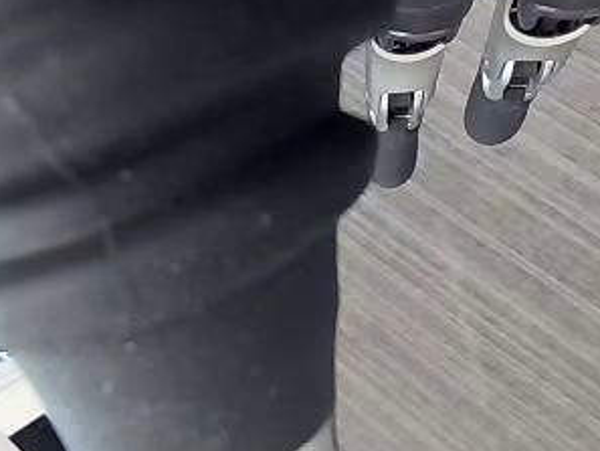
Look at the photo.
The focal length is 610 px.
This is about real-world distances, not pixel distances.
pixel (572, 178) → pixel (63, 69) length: 26.2 inches
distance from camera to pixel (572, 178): 25.6 inches
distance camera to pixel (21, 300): 2.2 inches
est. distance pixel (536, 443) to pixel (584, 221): 11.3 inches
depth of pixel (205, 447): 2.3 inches
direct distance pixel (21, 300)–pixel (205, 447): 0.9 inches
